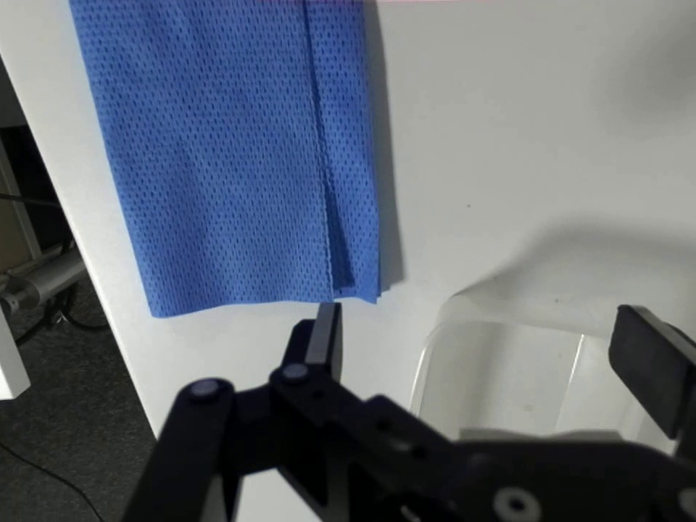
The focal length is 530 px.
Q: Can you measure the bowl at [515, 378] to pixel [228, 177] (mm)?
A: Around 199 mm
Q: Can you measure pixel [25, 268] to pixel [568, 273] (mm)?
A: Around 648 mm
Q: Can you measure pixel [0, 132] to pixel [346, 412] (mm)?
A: Around 862 mm
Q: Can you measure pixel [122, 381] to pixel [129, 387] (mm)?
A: Around 23 mm
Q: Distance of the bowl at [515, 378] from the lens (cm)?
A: Around 31.1 cm
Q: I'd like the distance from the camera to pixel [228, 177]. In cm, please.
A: Around 27.7 cm
